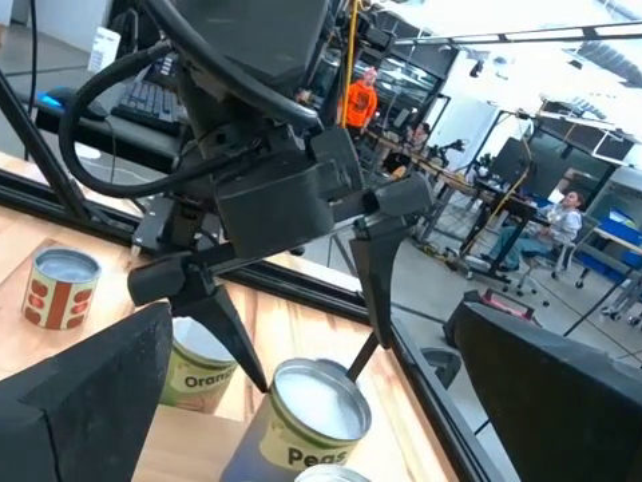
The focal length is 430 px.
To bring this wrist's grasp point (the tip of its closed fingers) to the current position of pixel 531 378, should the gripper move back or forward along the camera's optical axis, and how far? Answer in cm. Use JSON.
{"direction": "back", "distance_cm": 2.6}

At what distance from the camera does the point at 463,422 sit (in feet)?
1.85

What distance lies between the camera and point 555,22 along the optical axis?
410.8 cm

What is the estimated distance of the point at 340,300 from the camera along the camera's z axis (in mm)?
729

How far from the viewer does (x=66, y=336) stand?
39.8 cm

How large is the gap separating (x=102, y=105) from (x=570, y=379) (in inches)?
41.84

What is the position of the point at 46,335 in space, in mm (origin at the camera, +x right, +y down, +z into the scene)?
(-262, 90, 388)

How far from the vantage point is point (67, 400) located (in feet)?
0.19

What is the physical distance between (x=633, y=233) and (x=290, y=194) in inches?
215.85

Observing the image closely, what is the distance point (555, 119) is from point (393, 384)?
5.00 metres

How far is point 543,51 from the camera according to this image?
4690mm

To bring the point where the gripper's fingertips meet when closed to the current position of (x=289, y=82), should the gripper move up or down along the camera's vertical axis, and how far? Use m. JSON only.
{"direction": "up", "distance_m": 0.087}

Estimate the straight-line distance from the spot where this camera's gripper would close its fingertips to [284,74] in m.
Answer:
0.12

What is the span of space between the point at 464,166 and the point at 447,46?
1.32 meters

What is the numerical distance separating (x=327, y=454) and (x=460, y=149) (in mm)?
5201

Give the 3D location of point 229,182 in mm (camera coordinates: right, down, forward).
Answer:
(-44, -28, 204)

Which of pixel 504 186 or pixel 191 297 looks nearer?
pixel 191 297

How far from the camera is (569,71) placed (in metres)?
4.68

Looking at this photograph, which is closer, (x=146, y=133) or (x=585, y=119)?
(x=146, y=133)

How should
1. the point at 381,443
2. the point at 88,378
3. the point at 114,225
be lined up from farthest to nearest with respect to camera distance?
1. the point at 114,225
2. the point at 381,443
3. the point at 88,378

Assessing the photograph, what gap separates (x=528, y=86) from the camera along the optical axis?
481.3 centimetres

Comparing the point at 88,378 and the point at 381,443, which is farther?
the point at 381,443

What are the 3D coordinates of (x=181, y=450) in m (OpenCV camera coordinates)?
(-0.101, 0.151, 0.303)

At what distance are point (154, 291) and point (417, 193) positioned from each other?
163 millimetres

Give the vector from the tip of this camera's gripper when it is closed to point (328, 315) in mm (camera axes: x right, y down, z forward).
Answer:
(10, 100, 590)

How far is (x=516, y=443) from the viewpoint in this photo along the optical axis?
0.287 feet

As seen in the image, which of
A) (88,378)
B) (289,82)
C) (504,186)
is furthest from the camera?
(504,186)
